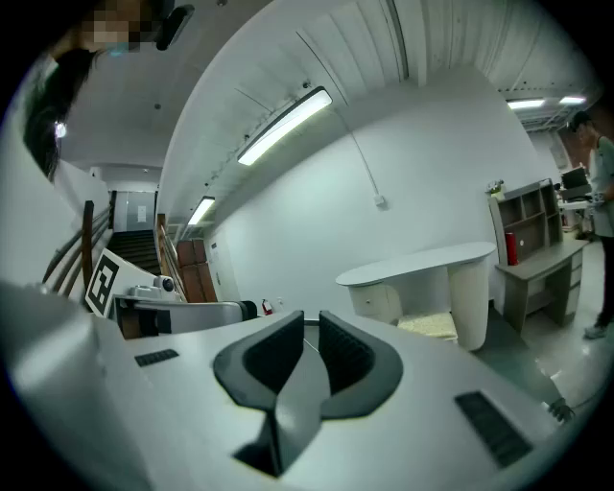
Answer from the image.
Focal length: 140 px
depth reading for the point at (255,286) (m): 3.0
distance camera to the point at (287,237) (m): 2.3
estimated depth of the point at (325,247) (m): 1.9
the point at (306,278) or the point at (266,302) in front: point at (306,278)
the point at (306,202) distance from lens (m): 2.0
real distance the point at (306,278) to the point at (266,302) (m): 1.3
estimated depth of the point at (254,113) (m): 1.4
